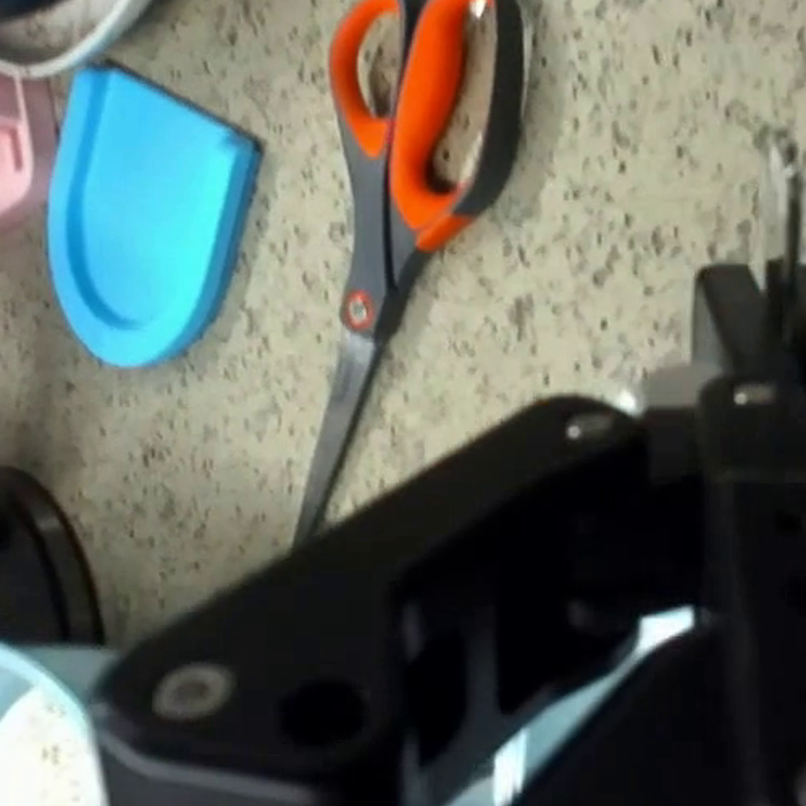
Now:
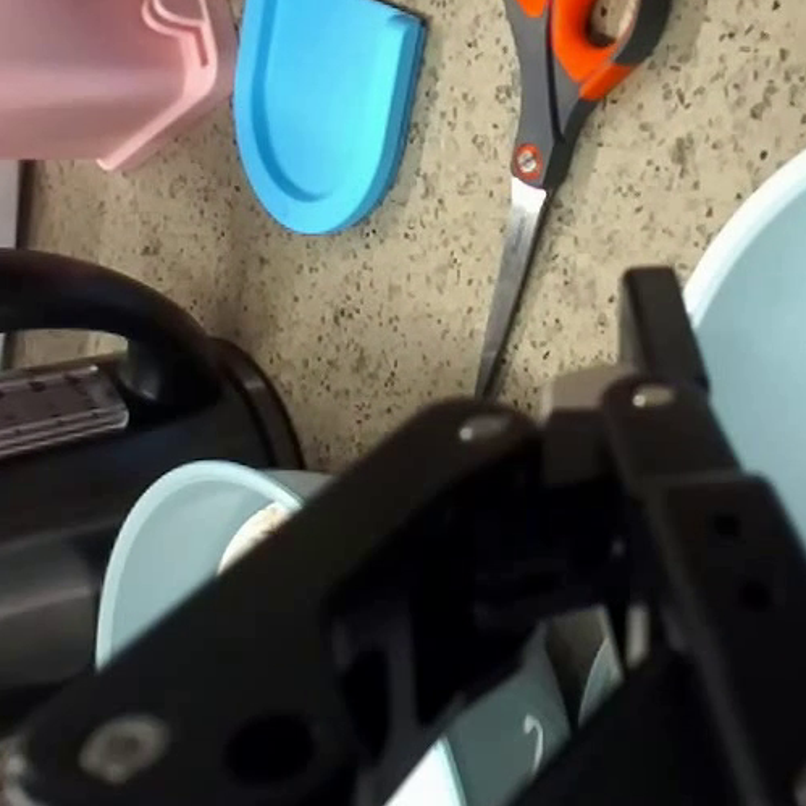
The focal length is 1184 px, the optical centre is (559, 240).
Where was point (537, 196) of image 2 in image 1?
[366, 346]
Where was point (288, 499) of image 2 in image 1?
[51, 682]
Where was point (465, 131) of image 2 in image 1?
[295, 267]
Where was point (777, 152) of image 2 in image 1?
[618, 323]
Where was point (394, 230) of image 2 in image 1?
[214, 367]
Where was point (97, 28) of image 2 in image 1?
out of view
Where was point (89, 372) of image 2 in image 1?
out of view
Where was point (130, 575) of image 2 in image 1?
out of view
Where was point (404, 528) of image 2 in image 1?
on the gripper
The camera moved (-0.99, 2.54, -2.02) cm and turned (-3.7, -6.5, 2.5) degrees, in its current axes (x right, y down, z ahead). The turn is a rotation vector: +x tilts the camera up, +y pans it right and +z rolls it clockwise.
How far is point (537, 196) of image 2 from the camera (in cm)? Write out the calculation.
In image 1: (366, 346)
Lens distortion: small
With the camera's turn undone = (366, 346) rotated by (3.7, 6.5, -2.5) degrees = (505, 274)
Shift in y = 274 - 196 = 78 px
Pixels from centre = 274 - 240 = 34 px
Depth = (focal length * move down - pixels from centre * move ahead) / shift = (1184 * 2.54 - 34 * (-2.02)) / 78 = (3007.36 - (-68.68)) / 78 = 3076.04 / 78 = 39.4 cm
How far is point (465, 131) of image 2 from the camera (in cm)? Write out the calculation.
In image 1: (295, 267)
Lens distortion: small
With the camera's turn undone = (295, 267) rotated by (3.7, 6.5, -2.5) degrees = (433, 199)
Shift in y = 199 - 131 = 68 px
Pixels from centre = 199 - 240 = -41 px
Depth = (focal length * move down - pixels from centre * move ahead) / shift = (1184 * 2.54 - (-41) * (-2.02)) / 68 = (3007.36 - 82.82) / 68 = 2924.54 / 68 = 43.0 cm
